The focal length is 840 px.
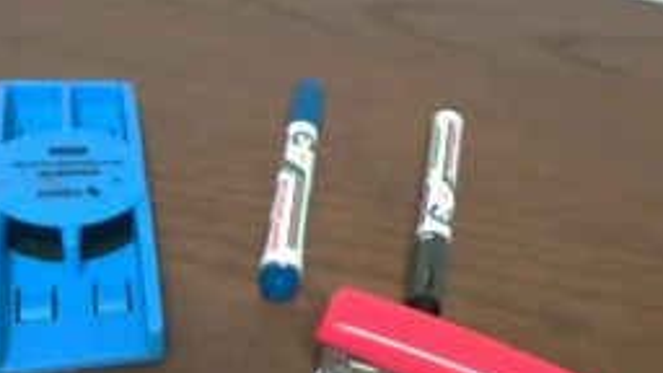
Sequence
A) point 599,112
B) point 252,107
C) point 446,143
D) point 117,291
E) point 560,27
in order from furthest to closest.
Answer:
point 560,27, point 599,112, point 252,107, point 446,143, point 117,291

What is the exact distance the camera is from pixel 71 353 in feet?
0.95

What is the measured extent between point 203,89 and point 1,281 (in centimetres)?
15.9

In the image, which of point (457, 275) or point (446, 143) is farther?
point (446, 143)

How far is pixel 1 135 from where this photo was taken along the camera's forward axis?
34.1cm

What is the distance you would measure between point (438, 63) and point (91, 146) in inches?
8.35

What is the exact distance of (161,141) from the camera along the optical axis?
393mm

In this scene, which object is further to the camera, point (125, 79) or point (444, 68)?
point (444, 68)

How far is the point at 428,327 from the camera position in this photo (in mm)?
270

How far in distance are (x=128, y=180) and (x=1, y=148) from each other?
45mm

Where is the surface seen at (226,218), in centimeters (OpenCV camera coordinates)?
(-4.0, 1.3, 35.8)

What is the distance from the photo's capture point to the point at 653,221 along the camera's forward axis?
0.39 m

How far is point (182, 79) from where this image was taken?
0.43 meters

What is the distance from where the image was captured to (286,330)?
0.32m

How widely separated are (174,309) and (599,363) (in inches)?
6.30

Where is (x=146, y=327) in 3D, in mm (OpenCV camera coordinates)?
(-58, 46, 293)

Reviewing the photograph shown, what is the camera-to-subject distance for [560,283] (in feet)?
1.15

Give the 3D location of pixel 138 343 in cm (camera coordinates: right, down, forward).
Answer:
(-6.0, 5.1, 29.2)

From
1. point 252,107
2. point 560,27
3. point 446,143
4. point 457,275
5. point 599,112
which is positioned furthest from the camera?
point 560,27

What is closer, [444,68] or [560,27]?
[444,68]

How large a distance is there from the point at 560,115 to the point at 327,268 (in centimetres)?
18.5

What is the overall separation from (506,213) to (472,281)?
0.05 meters

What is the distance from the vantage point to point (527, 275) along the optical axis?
1.151 feet
